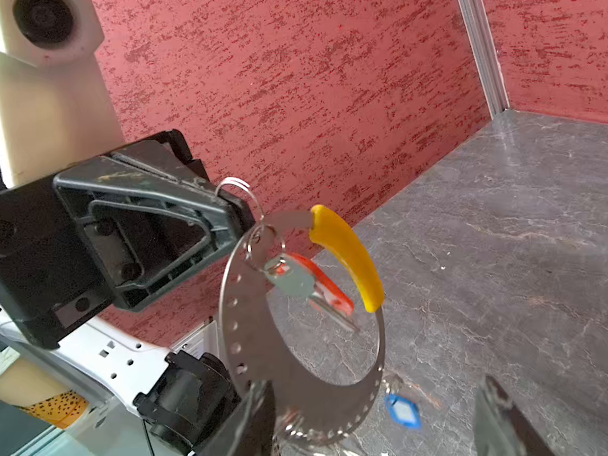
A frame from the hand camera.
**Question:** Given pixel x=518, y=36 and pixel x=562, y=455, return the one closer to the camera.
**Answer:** Pixel x=562, y=455.

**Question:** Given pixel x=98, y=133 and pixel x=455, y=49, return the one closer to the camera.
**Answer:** Pixel x=98, y=133.

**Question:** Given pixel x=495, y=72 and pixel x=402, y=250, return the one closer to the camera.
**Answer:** Pixel x=402, y=250.

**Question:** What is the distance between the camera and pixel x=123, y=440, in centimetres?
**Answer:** Roughly 67.2 cm.

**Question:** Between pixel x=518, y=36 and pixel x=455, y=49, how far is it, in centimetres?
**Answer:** Roughly 13.3 cm.

